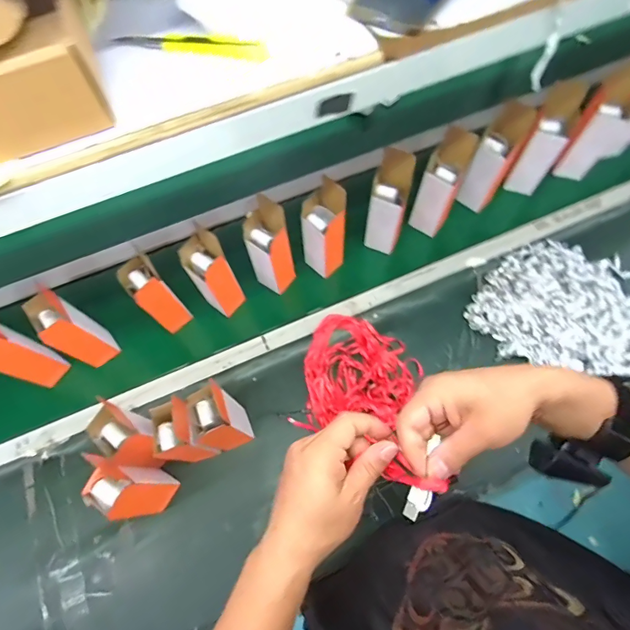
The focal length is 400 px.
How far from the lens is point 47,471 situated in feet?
2.500

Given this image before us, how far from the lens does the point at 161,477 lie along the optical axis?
73.4 centimetres

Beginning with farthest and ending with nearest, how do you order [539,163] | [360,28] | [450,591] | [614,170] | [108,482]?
[614,170] → [539,163] → [108,482] → [360,28] → [450,591]

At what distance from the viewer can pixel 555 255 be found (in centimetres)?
86.4

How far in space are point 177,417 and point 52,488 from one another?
39.4cm

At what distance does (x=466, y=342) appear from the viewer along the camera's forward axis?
82.1 centimetres

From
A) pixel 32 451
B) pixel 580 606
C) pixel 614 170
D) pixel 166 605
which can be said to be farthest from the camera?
pixel 614 170

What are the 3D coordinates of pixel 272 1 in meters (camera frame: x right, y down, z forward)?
(-0.044, -0.320, 0.412)

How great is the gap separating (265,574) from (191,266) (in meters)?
0.536

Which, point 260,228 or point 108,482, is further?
point 260,228

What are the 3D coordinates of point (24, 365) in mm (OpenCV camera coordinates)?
(-533, 93, 739)

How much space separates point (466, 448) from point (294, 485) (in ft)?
0.471

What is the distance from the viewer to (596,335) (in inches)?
29.78

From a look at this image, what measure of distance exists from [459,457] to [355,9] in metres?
0.429

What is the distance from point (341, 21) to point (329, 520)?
0.466 metres

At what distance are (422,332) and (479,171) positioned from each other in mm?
368

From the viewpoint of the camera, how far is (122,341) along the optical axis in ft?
3.182

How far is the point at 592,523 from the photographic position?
130.0cm

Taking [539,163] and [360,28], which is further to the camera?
[539,163]

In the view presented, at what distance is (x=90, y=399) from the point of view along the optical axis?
983 millimetres

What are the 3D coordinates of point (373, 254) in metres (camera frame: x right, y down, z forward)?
(0.137, -0.143, 0.947)

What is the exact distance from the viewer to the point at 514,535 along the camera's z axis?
36.9 centimetres

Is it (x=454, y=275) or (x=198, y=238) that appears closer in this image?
(x=198, y=238)
